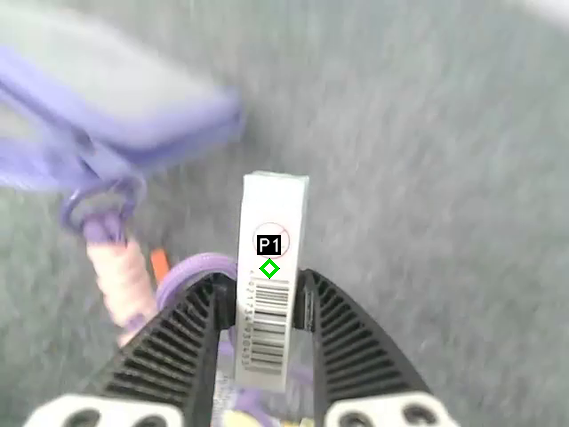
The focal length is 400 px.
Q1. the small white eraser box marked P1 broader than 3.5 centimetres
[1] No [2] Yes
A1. 1

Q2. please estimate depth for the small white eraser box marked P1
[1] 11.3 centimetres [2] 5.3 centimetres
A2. 1

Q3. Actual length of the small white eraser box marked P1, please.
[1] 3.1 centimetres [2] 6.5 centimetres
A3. 2

